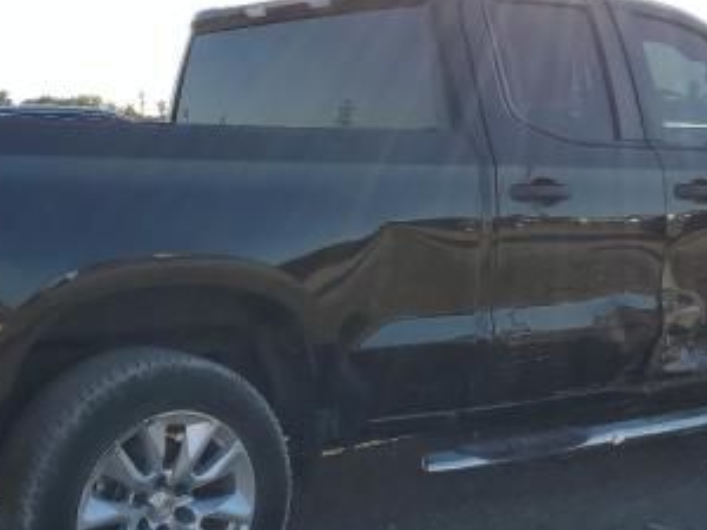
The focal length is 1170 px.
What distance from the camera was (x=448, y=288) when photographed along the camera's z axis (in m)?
3.93

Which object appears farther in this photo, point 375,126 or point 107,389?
point 375,126

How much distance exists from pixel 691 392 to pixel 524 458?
1.27 metres

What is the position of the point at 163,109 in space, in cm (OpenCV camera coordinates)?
(-93, -76, 572)

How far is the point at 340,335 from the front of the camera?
3.71m

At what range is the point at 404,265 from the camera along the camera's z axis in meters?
3.81

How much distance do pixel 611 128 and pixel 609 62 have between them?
276mm

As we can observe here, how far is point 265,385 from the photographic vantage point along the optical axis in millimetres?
3813

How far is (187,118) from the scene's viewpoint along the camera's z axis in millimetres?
5203

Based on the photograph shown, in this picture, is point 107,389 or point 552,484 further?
point 552,484

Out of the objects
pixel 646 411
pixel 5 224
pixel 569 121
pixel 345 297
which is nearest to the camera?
pixel 5 224

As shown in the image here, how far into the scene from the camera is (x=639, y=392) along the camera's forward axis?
4.62 m

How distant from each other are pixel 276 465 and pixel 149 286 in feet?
2.23

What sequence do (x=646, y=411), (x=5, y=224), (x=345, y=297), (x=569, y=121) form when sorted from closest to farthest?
1. (x=5, y=224)
2. (x=345, y=297)
3. (x=569, y=121)
4. (x=646, y=411)

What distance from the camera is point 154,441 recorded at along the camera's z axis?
3286mm

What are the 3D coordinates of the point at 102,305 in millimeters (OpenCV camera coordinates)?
(-723, 115, 3311)

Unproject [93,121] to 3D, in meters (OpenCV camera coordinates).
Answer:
(-0.73, -0.40, 3.23)

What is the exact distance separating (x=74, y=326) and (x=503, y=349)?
61.7 inches

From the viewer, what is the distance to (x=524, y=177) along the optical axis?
13.5 ft

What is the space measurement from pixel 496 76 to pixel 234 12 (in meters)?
1.35

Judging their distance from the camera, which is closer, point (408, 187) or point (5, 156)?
point (5, 156)

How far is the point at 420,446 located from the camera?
18.8 feet

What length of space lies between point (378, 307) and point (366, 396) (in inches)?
12.3
